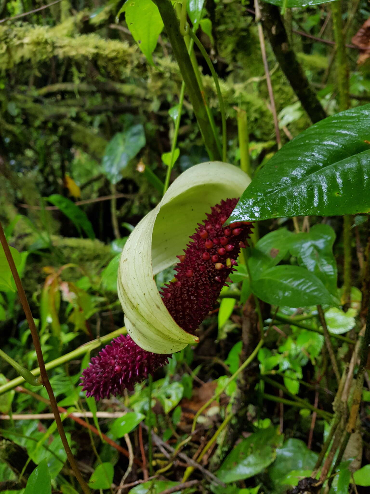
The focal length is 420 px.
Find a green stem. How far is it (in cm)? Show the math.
Position in the image: (217, 89)
Endpoints: (191, 30), (226, 160)
Size in the image = sqrt((226 - 191)**2 + (160 - 30)**2) = 135 px
True size ~ 11.5 cm
Distance = focal length * true size / size in the image = 420 * 11.5 / 135 = 35.8 cm
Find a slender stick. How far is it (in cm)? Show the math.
Position in the image: (174, 138)
Endpoints: (163, 193), (183, 81)
Size in the image = sqrt((183 - 163)**2 + (193 - 81)**2) = 114 px
True size ~ 11.9 cm
Distance = focal length * true size / size in the image = 420 * 11.9 / 114 = 43.8 cm
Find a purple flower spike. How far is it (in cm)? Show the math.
Position in the image: (177, 300)
Endpoints: (97, 399), (236, 199)
Size in the image = sqrt((236 - 97)**2 + (399 - 199)**2) = 244 px
True size ~ 19.3 cm
Distance = focal length * true size / size in the image = 420 * 19.3 / 244 = 33.2 cm
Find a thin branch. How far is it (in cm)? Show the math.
Position in the image: (84, 424)
Endpoints: (19, 386), (141, 463)
Size in the image = sqrt((141 - 19)**2 + (463 - 386)**2) = 144 px
True size ~ 17.8 cm
Distance = focal length * true size / size in the image = 420 * 17.8 / 144 = 51.9 cm
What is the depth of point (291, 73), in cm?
49.1
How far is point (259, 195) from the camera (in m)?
0.258
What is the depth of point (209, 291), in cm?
33.3
